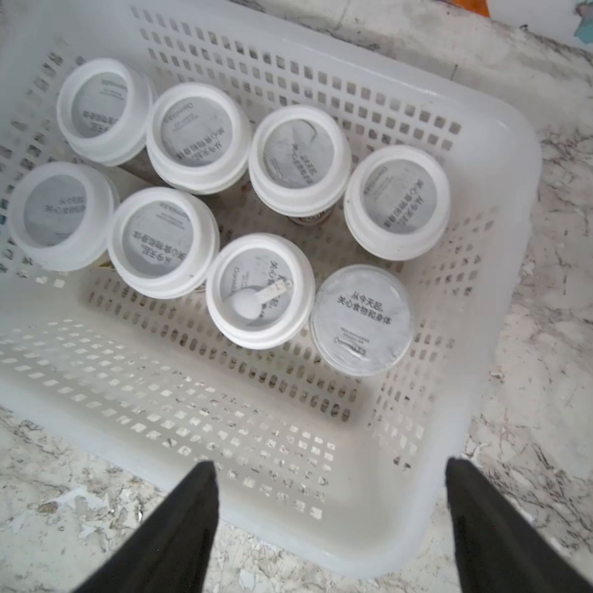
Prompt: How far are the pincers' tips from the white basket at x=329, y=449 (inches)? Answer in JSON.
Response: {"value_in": 6.6}

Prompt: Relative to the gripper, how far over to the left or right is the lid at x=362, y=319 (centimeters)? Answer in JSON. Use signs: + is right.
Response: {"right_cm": 2.5}

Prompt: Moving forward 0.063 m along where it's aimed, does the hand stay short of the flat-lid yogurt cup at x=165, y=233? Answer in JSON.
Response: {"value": true}

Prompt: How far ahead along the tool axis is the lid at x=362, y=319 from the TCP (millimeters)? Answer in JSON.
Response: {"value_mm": 136}

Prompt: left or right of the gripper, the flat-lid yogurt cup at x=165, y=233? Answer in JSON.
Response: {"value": "left"}

